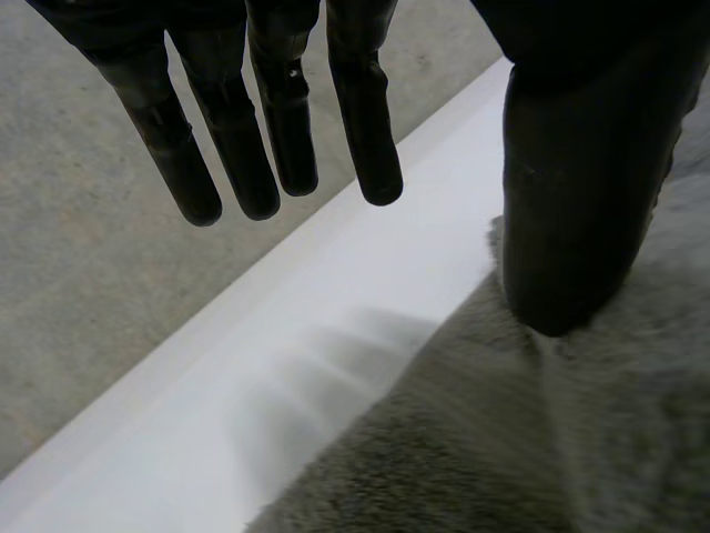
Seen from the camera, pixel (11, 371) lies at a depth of 43.6 centimeters.
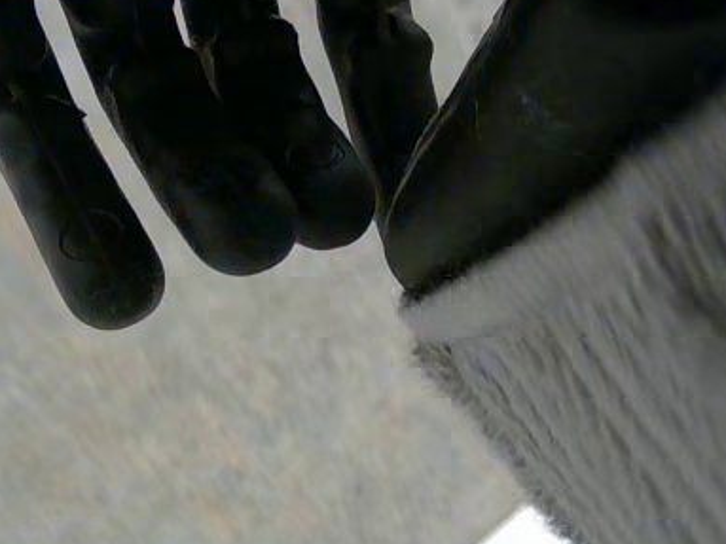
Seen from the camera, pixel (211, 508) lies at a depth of 55.8 centimeters.
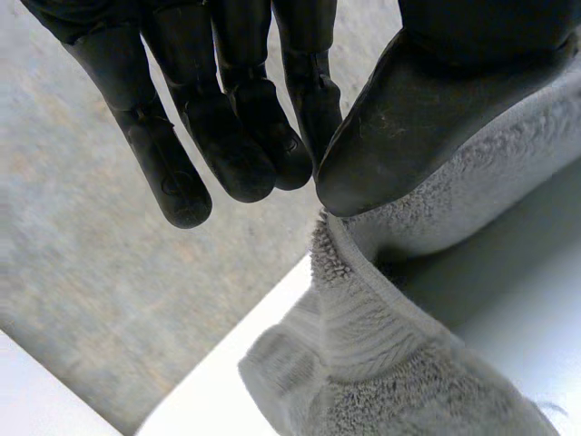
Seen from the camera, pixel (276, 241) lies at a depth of 63.7 centimeters.
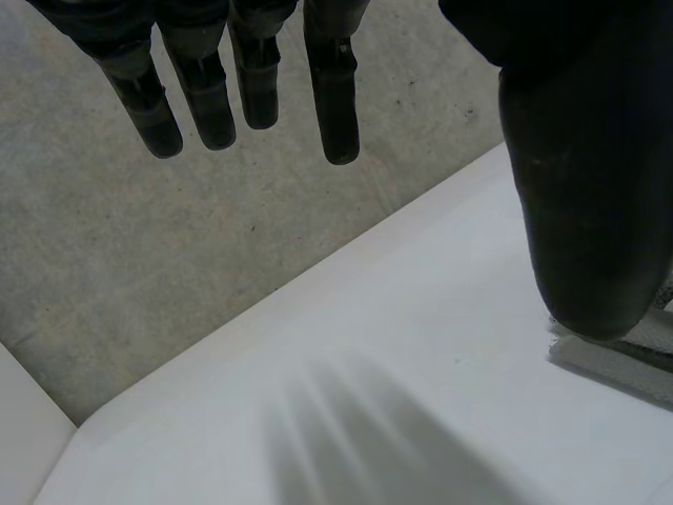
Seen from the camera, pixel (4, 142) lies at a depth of 51.9 centimeters.
